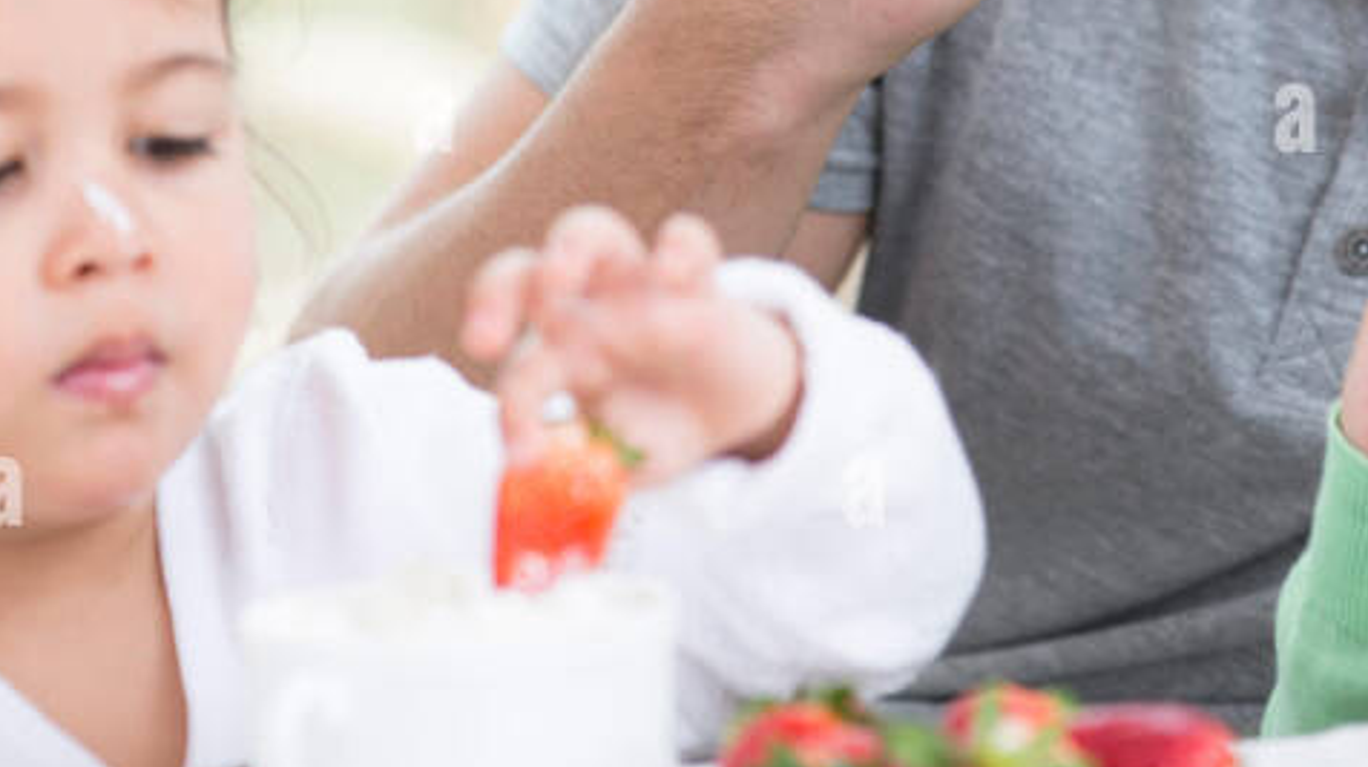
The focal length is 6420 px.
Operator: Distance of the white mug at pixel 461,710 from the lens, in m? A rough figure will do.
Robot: I'd estimate 1.5m.
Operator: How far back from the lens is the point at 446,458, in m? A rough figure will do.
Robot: It's 1.9m away.
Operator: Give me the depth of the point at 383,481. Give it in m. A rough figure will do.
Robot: 1.8m or so.
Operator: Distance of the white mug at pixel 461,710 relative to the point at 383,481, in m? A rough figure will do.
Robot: roughly 0.4m
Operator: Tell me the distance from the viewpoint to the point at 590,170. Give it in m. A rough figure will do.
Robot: Close to 2.1m.
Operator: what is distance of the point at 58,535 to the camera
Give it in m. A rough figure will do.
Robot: Around 1.8m.
